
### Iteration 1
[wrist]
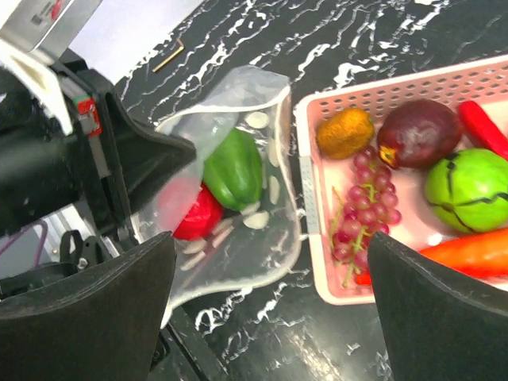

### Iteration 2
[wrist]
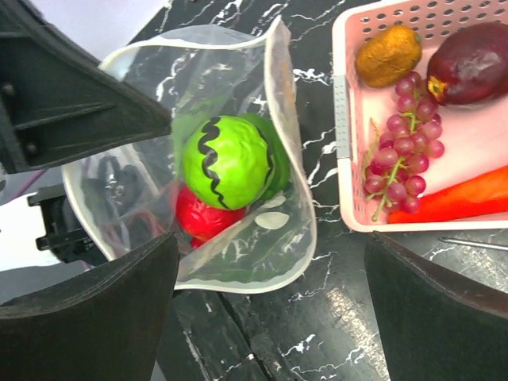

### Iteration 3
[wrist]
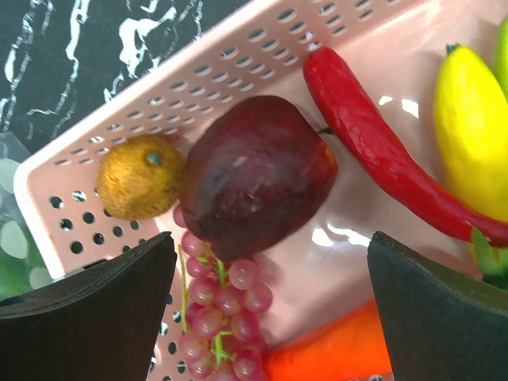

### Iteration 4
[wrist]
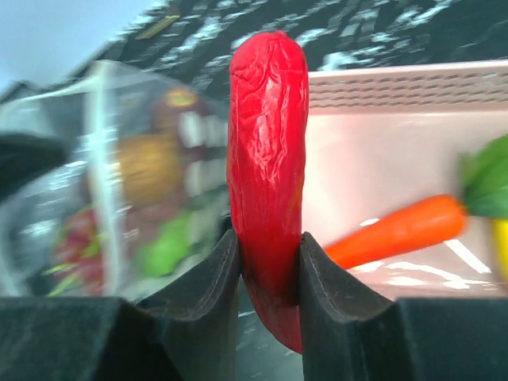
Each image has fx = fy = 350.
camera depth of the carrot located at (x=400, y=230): 0.314 m
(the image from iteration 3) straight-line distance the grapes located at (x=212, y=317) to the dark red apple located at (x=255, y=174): 0.105 m
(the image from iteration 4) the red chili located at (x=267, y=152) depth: 0.112 m
